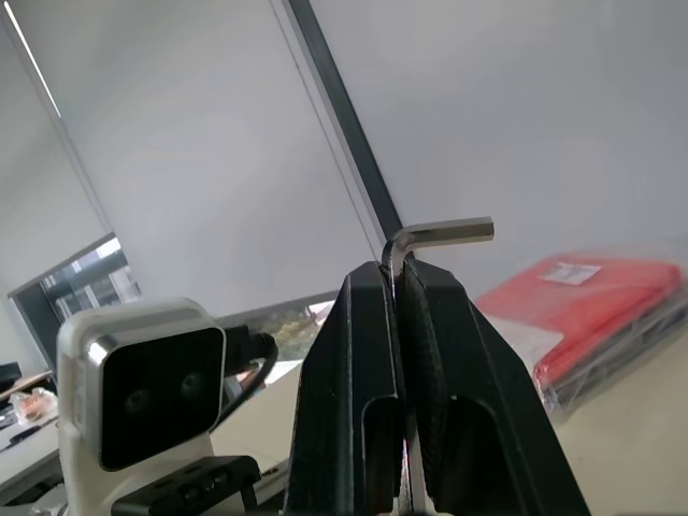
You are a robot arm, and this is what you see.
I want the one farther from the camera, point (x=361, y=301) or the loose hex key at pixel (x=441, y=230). The loose hex key at pixel (x=441, y=230)
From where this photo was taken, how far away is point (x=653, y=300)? 0.399 m
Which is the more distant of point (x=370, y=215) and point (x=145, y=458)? Point (x=370, y=215)
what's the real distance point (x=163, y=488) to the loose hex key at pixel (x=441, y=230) 0.112 m
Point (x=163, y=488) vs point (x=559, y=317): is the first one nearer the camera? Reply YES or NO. YES
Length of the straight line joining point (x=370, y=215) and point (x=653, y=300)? 0.744 m
